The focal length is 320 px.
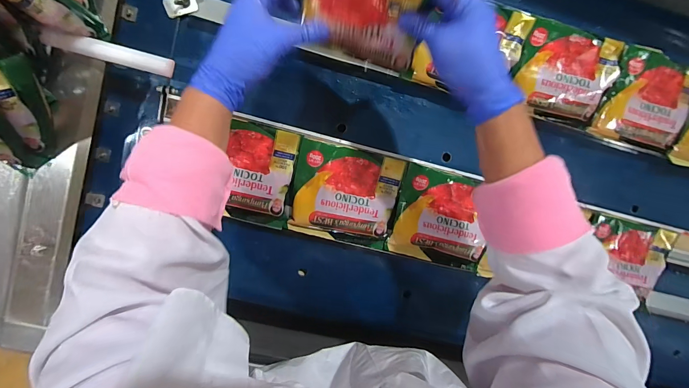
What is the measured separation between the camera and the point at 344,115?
0.463 meters

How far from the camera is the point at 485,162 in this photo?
1.078 feet

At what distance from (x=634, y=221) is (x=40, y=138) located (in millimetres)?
805

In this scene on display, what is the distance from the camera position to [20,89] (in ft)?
1.116

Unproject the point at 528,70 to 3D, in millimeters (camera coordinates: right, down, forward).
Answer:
(253, -169, 446)

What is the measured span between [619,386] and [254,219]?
401 millimetres

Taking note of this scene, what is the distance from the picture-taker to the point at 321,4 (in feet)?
1.026

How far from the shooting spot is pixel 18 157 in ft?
1.244

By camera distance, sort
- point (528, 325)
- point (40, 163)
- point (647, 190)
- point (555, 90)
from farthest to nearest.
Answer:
point (647, 190) → point (555, 90) → point (40, 163) → point (528, 325)

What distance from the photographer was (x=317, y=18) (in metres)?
0.327

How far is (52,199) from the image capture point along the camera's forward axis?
0.408m

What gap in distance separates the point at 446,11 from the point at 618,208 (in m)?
0.462

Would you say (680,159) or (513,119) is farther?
(680,159)

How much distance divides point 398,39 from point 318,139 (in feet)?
0.522

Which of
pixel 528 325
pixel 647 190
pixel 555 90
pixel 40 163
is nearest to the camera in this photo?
pixel 528 325

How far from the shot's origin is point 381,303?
0.496 meters

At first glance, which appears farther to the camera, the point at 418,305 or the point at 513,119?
the point at 418,305

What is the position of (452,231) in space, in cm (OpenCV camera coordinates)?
(15.5, 5.4, 46.6)

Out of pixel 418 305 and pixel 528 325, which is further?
pixel 418 305

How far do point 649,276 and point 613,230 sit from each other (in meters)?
0.099

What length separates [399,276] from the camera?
19.49 inches

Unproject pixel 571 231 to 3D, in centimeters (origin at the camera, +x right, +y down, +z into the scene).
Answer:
(21.1, 3.5, 30.2)

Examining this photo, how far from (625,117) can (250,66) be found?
0.523m
